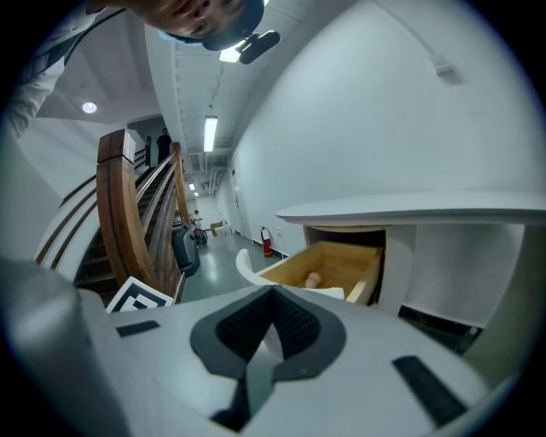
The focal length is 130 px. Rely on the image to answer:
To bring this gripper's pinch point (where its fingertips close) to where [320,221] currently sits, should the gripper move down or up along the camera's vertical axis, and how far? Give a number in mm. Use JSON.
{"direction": "up", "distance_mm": 53}

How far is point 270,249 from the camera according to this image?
73.94 inches

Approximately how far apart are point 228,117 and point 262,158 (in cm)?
132.4

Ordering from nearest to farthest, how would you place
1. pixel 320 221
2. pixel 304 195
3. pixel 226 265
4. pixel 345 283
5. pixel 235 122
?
pixel 320 221, pixel 345 283, pixel 304 195, pixel 226 265, pixel 235 122

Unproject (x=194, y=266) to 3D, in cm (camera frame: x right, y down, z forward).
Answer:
(-125.6, 70.9, 176.1)

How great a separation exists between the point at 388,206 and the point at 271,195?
5.048 feet

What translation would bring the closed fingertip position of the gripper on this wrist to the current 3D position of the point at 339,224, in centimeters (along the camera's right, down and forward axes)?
(12.7, -4.8, 12.0)

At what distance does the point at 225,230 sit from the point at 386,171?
15.605 feet

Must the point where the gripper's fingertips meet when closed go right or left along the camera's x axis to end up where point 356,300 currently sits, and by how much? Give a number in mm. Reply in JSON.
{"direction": "right", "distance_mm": 135}

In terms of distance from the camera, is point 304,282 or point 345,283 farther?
point 304,282

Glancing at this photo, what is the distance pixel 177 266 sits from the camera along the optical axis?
4.519 ft

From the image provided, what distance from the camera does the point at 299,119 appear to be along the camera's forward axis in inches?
37.99

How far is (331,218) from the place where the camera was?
223 mm

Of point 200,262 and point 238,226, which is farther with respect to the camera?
point 238,226

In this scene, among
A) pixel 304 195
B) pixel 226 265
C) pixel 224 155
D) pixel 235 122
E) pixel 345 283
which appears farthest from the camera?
pixel 224 155

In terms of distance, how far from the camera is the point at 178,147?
1.970 metres

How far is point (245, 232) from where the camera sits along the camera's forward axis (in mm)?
3207

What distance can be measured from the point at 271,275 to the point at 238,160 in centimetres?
278.2

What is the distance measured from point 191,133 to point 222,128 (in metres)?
0.655

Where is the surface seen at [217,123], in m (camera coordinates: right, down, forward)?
(-1.129, -1.922, 2.050)

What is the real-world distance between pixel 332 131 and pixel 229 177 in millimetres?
3422

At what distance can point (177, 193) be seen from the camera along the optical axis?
6.651 ft

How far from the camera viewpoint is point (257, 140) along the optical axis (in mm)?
1706

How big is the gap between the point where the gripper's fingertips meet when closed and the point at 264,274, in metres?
0.222

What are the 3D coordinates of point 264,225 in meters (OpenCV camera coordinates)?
(-0.170, 0.073, 2.045)

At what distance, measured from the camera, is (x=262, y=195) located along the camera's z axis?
75.36 inches

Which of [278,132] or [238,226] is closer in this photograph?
[278,132]
